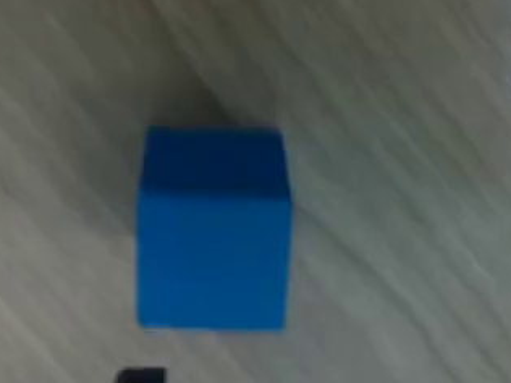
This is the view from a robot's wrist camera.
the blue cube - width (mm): 25
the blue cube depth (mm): 159
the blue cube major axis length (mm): 35
